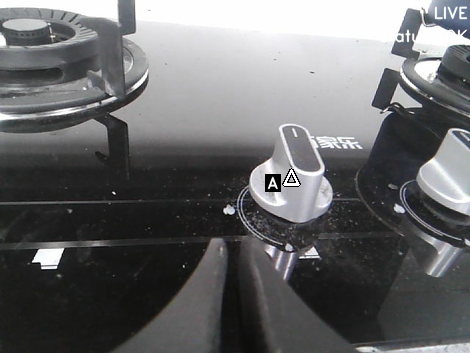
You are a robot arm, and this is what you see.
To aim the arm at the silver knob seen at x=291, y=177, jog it three centimetres right and one centimetre up.
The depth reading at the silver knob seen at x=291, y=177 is sixteen centimetres.
